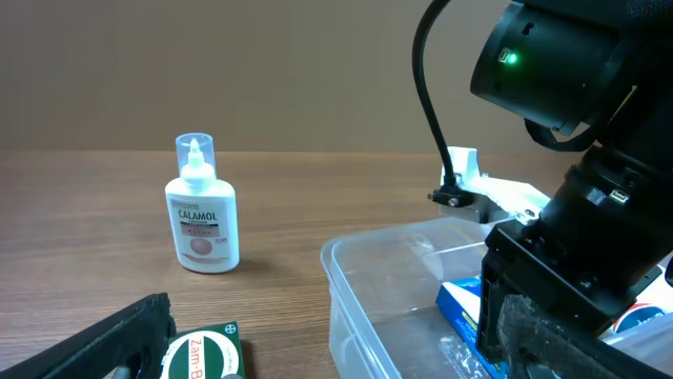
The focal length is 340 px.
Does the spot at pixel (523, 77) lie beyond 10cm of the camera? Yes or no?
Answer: Yes
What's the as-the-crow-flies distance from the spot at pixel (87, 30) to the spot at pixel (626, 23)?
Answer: Straight line: 60.7cm.
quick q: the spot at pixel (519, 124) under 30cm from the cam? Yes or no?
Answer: No
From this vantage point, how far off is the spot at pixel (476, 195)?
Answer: Estimated at 23.4cm.
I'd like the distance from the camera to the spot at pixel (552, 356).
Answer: Around 7.2cm.
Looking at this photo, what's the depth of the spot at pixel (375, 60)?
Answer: I'd say 57.3cm.
